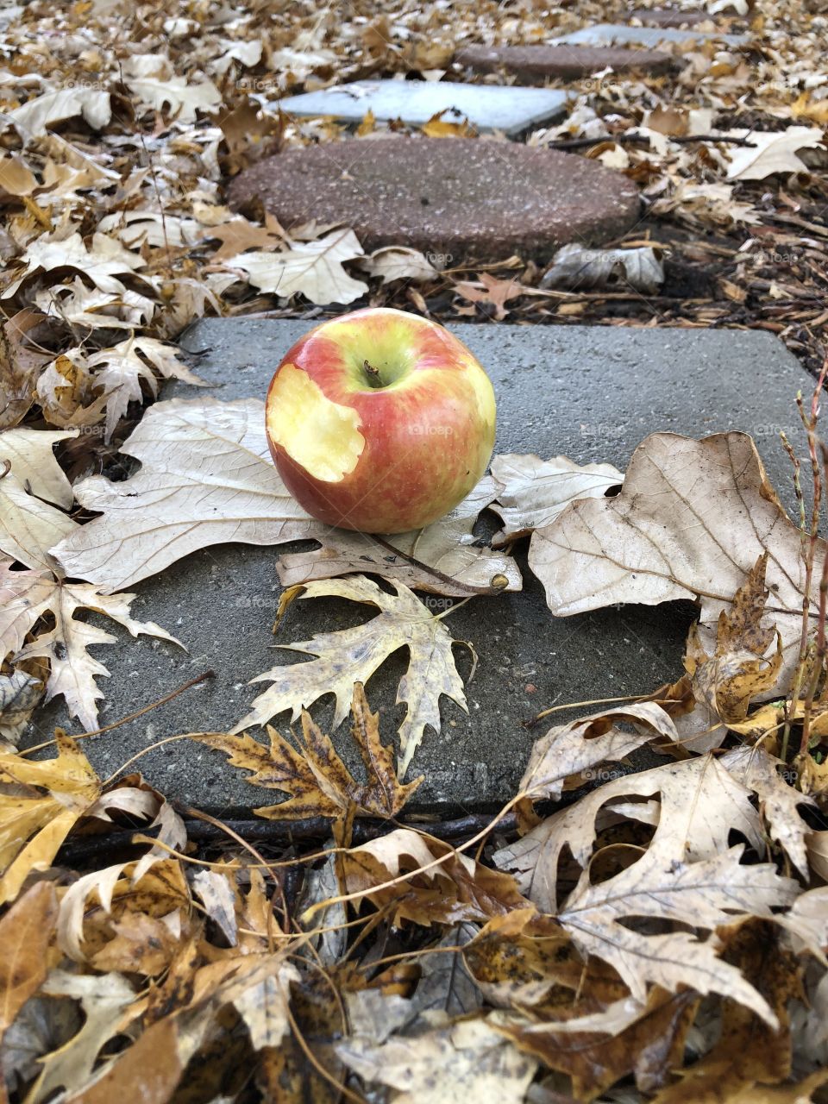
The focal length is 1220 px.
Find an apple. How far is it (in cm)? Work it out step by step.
Position in the image: (381, 422)
Endpoints: (266, 415), (493, 426)
Size in the image = sqrt((493 - 266)^2 + (426 - 415)^2) = 227 px
Physical size: about 7.9 cm
Distance = focal length * physical size / size in the image = 1220 * 7.9 / 227 = 42.5 cm
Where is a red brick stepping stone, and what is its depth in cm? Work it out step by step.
Position in the image: (445, 197)
Endpoints: (233, 184), (637, 207)
Size in the image = sqrt((637 - 233)^2 + (207 - 184)^2) = 405 px
Physical size: about 25.5 cm
Distance = focal length * physical size / size in the image = 1220 * 25.5 / 405 = 76.8 cm
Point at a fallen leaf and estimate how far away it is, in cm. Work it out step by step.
Position in the image: (184, 493)
Endpoints: (58, 558), (267, 449)
Size in the image = sqrt((267 - 58)^2 + (558 - 449)^2) = 236 px
Physical size: about 9.0 cm
Distance = focal length * physical size / size in the image = 1220 * 9.0 / 236 = 46.5 cm
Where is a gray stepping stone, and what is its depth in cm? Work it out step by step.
Position in the image: (509, 627)
Endpoints: (28, 743), (796, 362)
Size in the image = sqrt((796 - 28)^2 + (743 - 362)^2) = 857 px
Physical size: about 30.5 cm
Distance = focal length * physical size / size in the image = 1220 * 30.5 / 857 = 43.4 cm
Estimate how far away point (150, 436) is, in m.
0.492
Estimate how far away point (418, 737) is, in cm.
38.9
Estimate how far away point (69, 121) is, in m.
0.932
